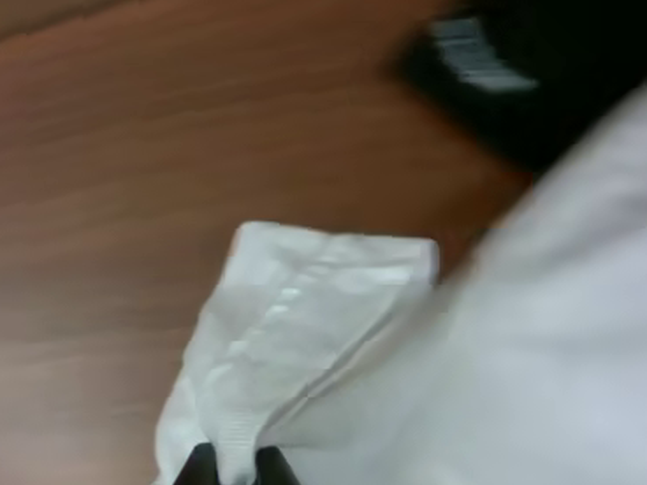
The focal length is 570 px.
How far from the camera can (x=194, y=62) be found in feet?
1.149

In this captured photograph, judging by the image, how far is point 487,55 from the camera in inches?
11.96

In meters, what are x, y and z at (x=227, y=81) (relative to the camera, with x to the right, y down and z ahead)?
(-0.058, -0.096, 0.340)

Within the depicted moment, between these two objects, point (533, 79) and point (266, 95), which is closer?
point (533, 79)

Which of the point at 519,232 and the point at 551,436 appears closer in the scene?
the point at 551,436

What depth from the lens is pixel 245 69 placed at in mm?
341

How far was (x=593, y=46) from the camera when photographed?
294 millimetres

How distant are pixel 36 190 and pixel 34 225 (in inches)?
0.97

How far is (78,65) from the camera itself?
0.368 metres

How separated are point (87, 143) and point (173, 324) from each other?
13.6 cm

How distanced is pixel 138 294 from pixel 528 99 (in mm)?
223

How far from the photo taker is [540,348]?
24.6 centimetres

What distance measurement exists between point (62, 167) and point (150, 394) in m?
0.158

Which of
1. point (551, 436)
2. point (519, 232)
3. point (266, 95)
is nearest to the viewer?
point (551, 436)

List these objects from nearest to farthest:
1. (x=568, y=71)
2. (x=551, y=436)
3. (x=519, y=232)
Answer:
(x=551, y=436)
(x=519, y=232)
(x=568, y=71)

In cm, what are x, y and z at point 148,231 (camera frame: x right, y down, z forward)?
(-10.0, -0.7, 31.6)

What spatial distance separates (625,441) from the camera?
0.235 m

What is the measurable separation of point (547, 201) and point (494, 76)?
0.072 meters

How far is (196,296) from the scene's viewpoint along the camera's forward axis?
11.71 inches

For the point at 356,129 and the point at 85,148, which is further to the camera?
the point at 85,148

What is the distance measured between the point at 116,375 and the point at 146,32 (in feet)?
0.728

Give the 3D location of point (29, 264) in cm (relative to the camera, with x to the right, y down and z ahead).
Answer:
(-17.7, 1.3, 32.3)

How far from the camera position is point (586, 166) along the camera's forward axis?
0.887 ft
